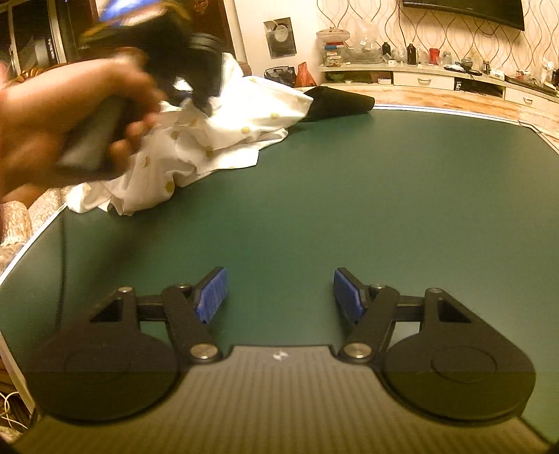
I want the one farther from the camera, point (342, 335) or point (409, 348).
point (342, 335)
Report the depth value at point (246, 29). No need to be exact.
approx. 182 cm
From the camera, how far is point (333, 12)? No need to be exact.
approx. 155 cm
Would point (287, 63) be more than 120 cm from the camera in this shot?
yes
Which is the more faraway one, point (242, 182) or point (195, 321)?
point (242, 182)
